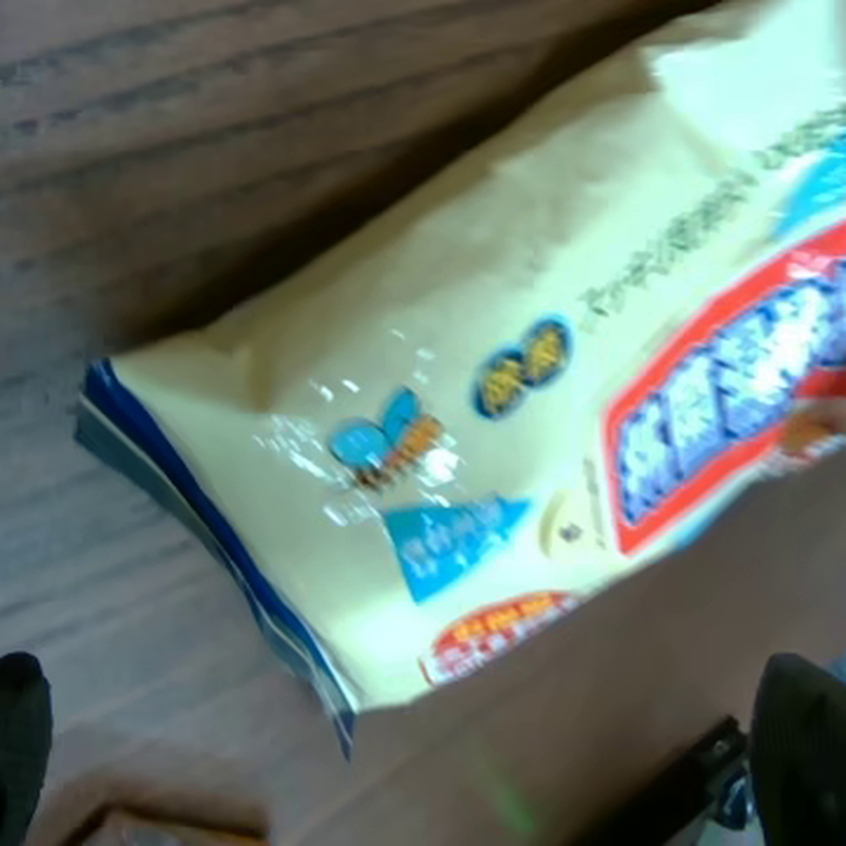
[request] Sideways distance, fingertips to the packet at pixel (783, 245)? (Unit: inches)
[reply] right: 3.0
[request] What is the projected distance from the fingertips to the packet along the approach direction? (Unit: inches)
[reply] 2.9
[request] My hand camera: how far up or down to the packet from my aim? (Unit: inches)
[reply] up: 1.5
